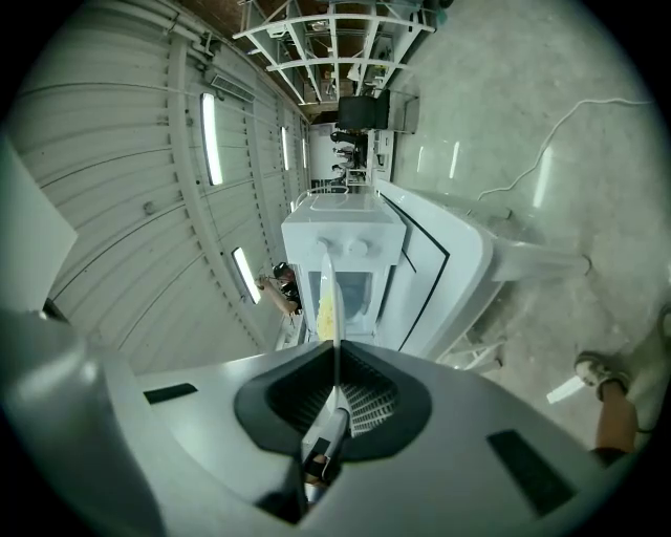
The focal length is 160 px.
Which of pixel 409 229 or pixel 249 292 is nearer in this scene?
pixel 409 229

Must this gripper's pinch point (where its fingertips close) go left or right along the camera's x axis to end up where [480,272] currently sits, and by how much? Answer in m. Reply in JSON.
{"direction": "right", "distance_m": 0.164}

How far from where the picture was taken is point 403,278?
344 millimetres

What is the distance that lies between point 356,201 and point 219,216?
8.749ft

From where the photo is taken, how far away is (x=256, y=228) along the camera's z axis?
3.356m

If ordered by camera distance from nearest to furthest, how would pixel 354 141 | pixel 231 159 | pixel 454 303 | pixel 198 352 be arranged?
1. pixel 454 303
2. pixel 198 352
3. pixel 231 159
4. pixel 354 141

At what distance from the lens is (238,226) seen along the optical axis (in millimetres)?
2693

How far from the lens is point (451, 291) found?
181 mm

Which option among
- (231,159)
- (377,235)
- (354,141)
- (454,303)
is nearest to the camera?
(454,303)

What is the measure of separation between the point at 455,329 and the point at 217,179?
251.5 cm

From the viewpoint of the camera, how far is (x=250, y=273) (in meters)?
2.551

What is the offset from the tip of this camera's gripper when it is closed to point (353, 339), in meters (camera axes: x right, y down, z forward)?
(0.069, 0.207, 0.420)

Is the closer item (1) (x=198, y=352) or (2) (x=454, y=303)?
(2) (x=454, y=303)

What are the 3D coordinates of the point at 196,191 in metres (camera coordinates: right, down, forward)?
(-1.673, -0.889, 1.431)

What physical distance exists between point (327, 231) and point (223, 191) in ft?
9.468

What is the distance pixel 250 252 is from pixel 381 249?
3.441 meters

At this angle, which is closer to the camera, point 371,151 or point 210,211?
point 210,211

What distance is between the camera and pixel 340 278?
0.721m

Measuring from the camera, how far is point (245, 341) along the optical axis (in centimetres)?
286.7

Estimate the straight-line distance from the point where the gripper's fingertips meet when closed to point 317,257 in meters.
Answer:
0.229

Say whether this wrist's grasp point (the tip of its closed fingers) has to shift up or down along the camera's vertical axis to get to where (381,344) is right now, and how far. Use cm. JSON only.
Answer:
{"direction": "down", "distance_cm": 21.3}

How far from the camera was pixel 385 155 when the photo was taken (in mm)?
2329

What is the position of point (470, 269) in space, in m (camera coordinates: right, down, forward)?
(0.151, 0.004, 0.148)

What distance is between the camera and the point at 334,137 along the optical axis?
9.226 feet

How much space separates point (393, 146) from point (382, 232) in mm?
2962

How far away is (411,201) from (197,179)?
103.26 inches

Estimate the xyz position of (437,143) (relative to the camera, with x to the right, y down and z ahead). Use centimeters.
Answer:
(95.4, -115.2, 111.9)
